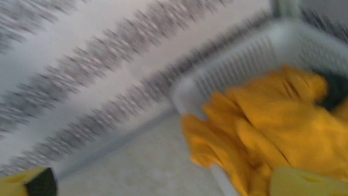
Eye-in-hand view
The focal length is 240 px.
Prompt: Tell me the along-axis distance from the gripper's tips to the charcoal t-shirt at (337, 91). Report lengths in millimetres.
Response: 244 millimeters or so.

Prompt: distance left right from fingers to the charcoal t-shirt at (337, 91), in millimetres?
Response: 258 millimeters right, more or less.

